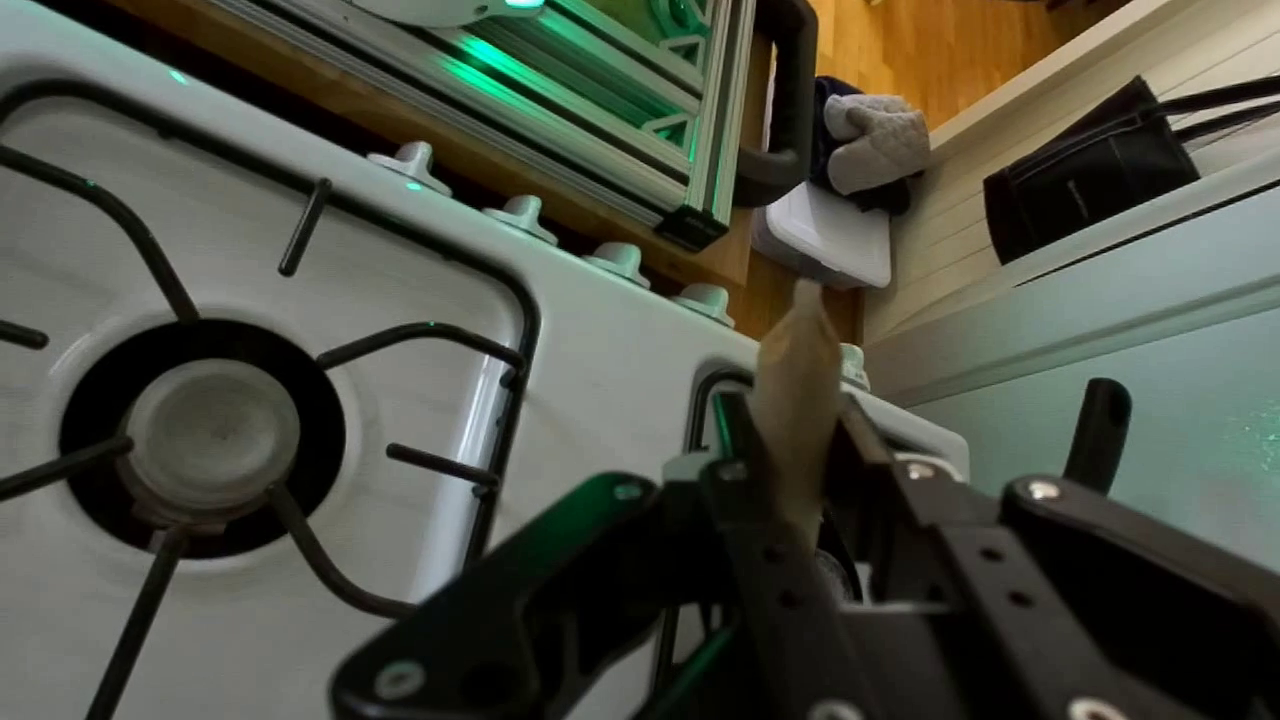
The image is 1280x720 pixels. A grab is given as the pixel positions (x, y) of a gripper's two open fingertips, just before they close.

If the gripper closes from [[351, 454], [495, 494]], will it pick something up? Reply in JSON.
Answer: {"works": false, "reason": "blocked"}

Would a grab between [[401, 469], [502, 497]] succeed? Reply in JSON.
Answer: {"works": false, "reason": "finger_hits_object"}

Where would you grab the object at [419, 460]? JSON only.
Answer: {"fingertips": [[416, 506], [435, 445]]}

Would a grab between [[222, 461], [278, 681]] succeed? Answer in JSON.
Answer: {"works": false, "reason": "slips"}

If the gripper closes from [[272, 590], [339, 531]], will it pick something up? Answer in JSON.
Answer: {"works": true}

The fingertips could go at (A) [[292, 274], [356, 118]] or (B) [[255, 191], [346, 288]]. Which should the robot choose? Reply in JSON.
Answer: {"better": "B", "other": "finger_hits_object"}

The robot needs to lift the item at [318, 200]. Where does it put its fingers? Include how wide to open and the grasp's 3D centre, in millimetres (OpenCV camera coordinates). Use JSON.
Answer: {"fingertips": [[264, 234], [330, 261]], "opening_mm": 28, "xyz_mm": [-152, -50, 322]}

